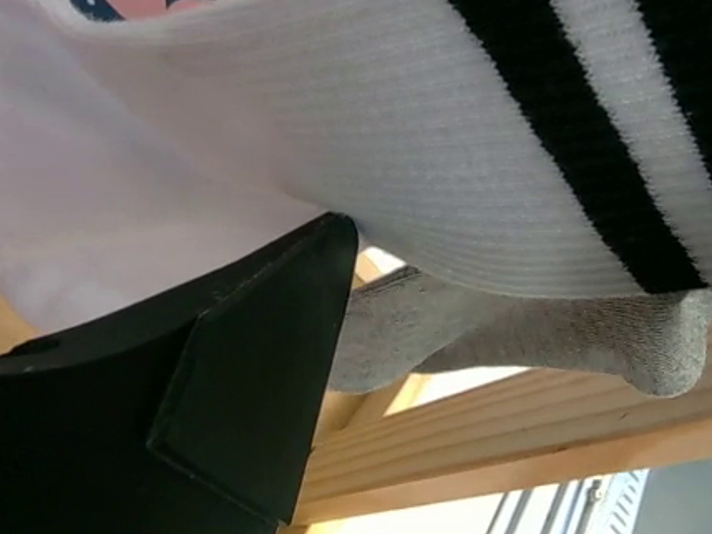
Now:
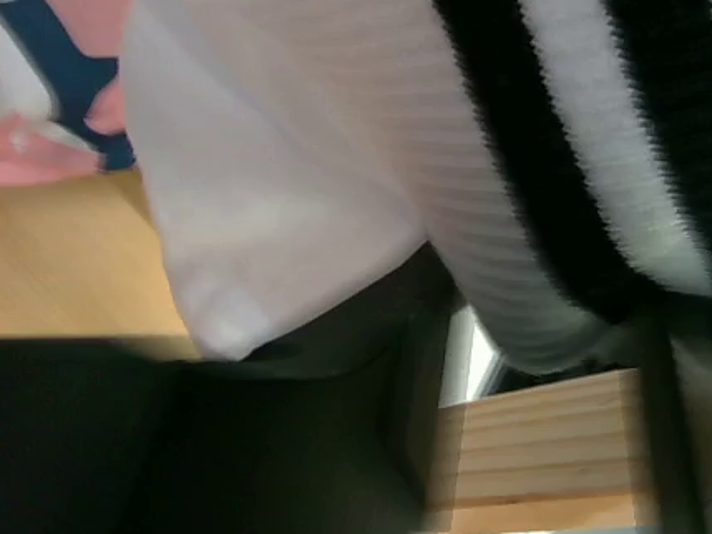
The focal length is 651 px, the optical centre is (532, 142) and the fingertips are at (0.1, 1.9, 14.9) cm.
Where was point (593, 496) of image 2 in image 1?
[633, 436]
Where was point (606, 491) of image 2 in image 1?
[644, 430]
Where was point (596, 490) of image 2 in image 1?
[635, 430]
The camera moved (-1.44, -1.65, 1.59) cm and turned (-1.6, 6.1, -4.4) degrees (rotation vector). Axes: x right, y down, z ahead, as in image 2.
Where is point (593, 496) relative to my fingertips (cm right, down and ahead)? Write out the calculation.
Match in image 1: (633, 436)
Lens distortion: small
With the camera's turn undone = (633, 436) rotated by (1.6, -6.1, 4.4) degrees = (541, 416)
Parallax in y = 416 - 496 = -80 px
Pixels from centre = 416 - 142 = 274 px
Depth = (focal length × move down - pixels from centre × move ahead) / parallax = (651 × (-1.65) - 274 × 1.59) / (-80) = (-1074.15 - 435.66) / (-80) = -1509.81 / (-80) = 18.9 cm
Right of the camera = (x - centre x) × depth / focal length = (593 - 532) × 18.9 / 651 = 1.8 cm
Down from the camera = (y - centre y) × depth / focal length = (496 - 142) × 18.9 / 651 = 10.3 cm
From the fingertips = (right, down, depth) - fingertips = (1.8, 10.3, 18.9) - (0.1, 1.9, 14.9) = (1.7, 8.4, 4.0) cm
Between the fingers? no
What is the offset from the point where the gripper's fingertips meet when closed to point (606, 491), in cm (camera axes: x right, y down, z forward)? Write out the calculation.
Match in image 1: (644, 430)
Lens distortion: small
With the camera's turn undone = (644, 430) rotated by (1.6, -6.1, 4.4) degrees = (552, 411)
Parallax in y = 411 - 491 = -80 px
Pixels from centre = 411 - 142 = 269 px
Depth = (focal length × move down - pixels from centre × move ahead) / parallax = (651 × (-1.65) - 269 × 1.59) / (-80) = (-1074.15 - 427.71) / (-80) = -1501.86 / (-80) = 18.8 cm
Right of the camera = (x - centre x) × depth / focal length = (606 - 532) × 18.8 / 651 = 2.1 cm
Down from the camera = (y - centre y) × depth / focal length = (491 - 142) × 18.8 / 651 = 10.1 cm
From the fingertips = (right, down, depth) - fingertips = (2.1, 10.1, 18.8) - (0.1, 1.9, 14.9) = (2.0, 8.2, 3.9) cm
Between the fingers? no
